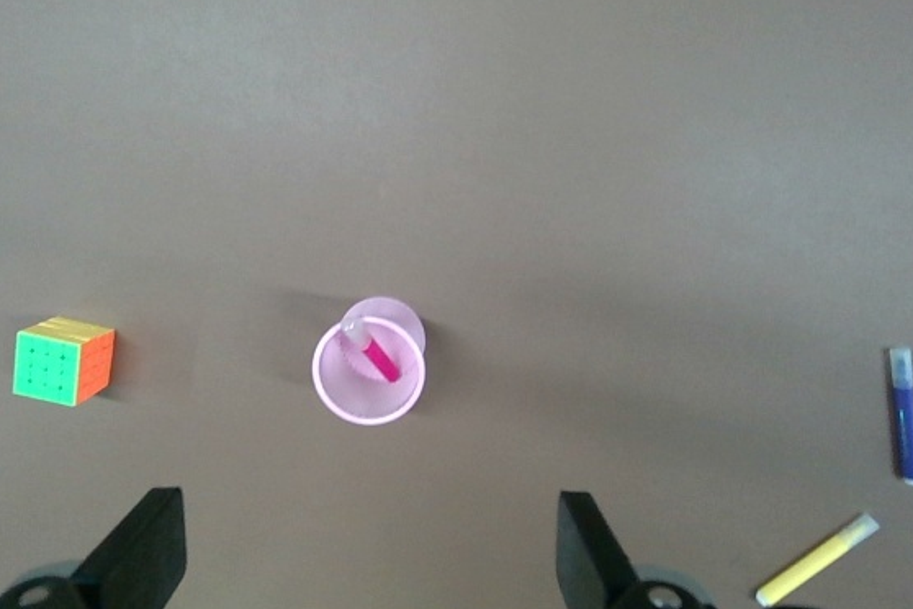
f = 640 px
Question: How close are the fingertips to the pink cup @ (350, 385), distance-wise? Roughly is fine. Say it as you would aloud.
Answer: Fifteen inches.

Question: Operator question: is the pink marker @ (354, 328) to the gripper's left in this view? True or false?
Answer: True.

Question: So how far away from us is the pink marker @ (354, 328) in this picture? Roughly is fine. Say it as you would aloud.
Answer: Twenty-one inches.

